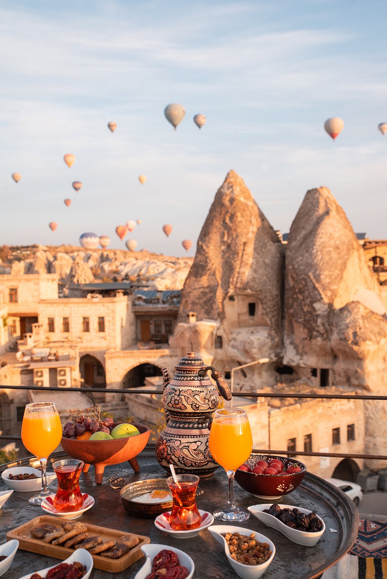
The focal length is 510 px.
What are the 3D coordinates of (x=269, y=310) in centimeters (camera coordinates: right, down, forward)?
(452, 128, 3047)

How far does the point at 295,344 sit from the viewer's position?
29.3m

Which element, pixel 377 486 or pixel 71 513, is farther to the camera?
pixel 377 486

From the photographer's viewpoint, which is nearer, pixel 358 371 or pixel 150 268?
pixel 358 371

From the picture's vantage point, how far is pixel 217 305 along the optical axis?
30547mm

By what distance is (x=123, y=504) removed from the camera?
2152 mm

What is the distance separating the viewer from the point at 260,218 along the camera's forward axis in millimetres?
32469

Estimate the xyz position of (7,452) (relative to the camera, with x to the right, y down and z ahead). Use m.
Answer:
(-6.48, 5.68, 17.84)

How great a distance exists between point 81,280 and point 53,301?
14.0 meters

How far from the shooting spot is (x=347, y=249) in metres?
29.1

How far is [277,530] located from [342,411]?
21617 mm

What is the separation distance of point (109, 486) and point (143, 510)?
446mm

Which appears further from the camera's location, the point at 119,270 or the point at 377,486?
the point at 119,270

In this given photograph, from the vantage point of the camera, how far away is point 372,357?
1035 inches

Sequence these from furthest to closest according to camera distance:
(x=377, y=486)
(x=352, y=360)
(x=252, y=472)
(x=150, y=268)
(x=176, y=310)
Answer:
1. (x=150, y=268)
2. (x=176, y=310)
3. (x=352, y=360)
4. (x=377, y=486)
5. (x=252, y=472)

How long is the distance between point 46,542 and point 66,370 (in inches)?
851

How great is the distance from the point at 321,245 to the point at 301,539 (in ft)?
92.1

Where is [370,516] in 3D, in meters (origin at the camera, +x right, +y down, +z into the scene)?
(1.29, 1.67, 3.76)

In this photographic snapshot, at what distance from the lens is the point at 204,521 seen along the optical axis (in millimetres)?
1928

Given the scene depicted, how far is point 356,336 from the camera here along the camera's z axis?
25.9 m

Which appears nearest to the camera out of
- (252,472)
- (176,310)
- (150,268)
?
(252,472)

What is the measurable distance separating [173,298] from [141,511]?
109ft

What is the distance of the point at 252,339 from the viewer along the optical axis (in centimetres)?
2972
